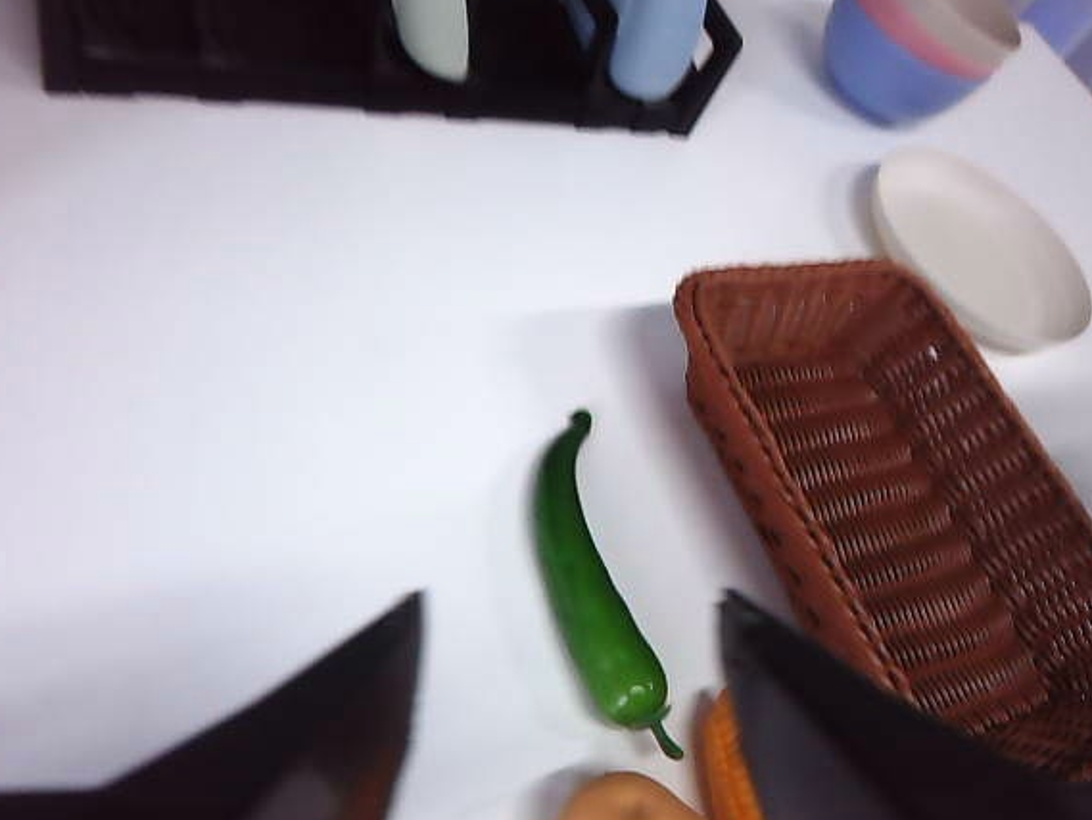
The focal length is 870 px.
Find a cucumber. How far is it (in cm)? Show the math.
Position in the image: (588, 586)
Edge pixels: (550, 443), (632, 730)
Span in the image = √((632 − 550)² + (730 − 443)²) = 298 px
Physical span ≈ 13.8 cm
Distance = focal length × physical span ÷ span in the image = 870 × 13.8 ÷ 298 = 40.3 cm
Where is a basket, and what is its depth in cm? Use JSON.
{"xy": [924, 523], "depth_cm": 47.7}
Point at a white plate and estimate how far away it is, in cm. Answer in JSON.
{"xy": [981, 242], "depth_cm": 70.5}
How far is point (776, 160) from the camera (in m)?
0.662
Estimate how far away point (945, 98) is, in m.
0.707
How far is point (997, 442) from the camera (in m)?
0.466
